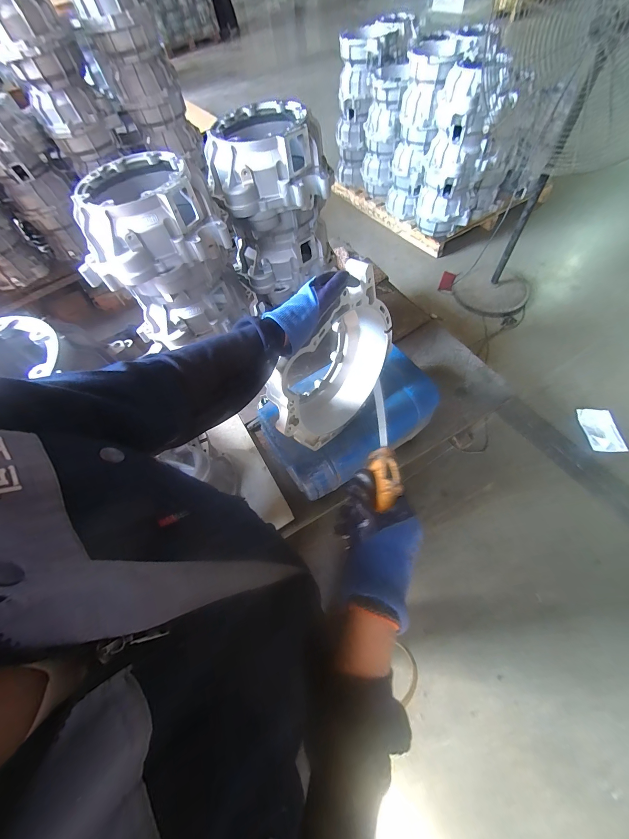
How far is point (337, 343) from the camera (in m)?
0.578
